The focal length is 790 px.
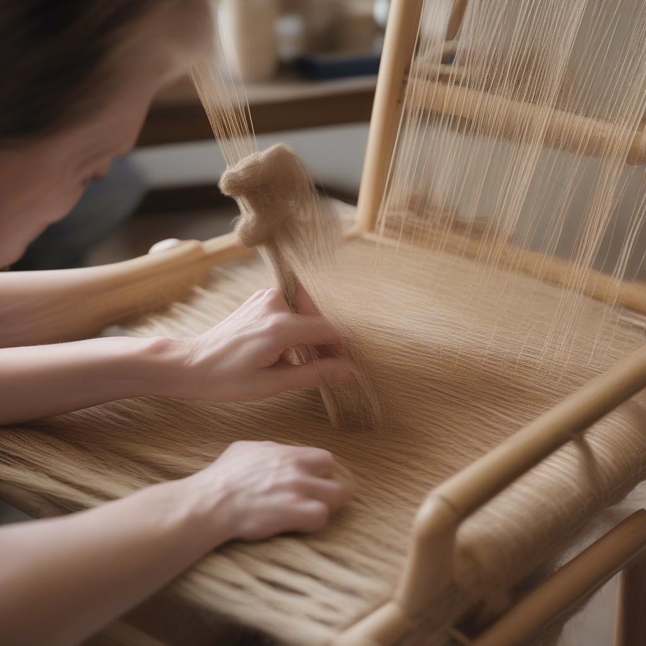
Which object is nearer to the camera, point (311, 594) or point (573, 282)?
point (311, 594)

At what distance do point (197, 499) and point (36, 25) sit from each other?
1.01 feet

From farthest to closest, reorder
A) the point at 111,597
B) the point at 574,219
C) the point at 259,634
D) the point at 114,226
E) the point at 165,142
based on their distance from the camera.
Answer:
1. the point at 114,226
2. the point at 165,142
3. the point at 574,219
4. the point at 259,634
5. the point at 111,597

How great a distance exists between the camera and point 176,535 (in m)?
0.51

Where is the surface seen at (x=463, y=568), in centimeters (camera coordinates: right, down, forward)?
(9, 16, 52)

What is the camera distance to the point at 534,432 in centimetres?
51

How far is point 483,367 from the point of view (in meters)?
0.73

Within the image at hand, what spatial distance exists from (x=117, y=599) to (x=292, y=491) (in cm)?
13

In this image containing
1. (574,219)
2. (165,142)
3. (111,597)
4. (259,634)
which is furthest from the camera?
(165,142)

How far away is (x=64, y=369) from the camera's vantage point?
670 mm

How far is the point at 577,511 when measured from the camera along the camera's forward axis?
589 mm

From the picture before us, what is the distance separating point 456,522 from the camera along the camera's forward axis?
458mm

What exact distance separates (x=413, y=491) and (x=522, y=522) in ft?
0.29

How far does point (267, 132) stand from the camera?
167cm

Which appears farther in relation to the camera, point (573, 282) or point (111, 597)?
point (573, 282)

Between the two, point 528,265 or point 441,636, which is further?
point 528,265

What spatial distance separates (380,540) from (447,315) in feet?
0.98

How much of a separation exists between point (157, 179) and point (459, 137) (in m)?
1.48

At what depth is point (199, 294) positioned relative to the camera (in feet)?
2.84

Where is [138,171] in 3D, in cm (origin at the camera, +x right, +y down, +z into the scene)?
(-51, -42, 221)

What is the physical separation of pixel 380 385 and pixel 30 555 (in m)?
0.33

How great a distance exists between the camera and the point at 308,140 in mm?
2396

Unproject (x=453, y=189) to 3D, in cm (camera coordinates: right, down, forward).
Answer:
(14, -14, 85)
